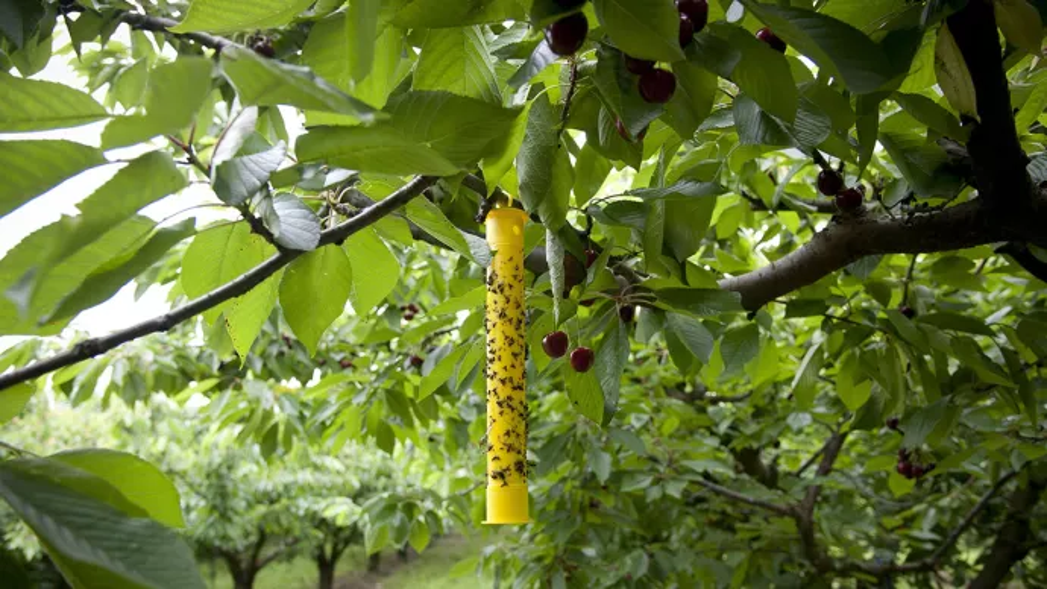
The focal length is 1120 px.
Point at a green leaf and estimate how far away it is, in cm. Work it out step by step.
Position in the image: (372, 151)
Edge pixels: (298, 140), (457, 167)
Size in pixels = sqrt((457 - 298)^2 + (167 - 140)^2) = 161 px
True size: about 10.7 cm
Distance from the camera = focal length * true size / size in pixels = 1120 * 10.7 / 161 = 74.4 cm
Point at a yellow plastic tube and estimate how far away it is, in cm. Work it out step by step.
Position in the image: (506, 369)
Edge pixels: (506, 208), (506, 521)
Size in pixels = 521 - 208 = 313 px
True size: about 28.6 cm
Distance from the camera = focal length * true size / size in pixels = 1120 * 28.6 / 313 = 102.3 cm
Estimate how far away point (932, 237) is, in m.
1.20
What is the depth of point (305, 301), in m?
0.93
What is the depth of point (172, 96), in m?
0.61
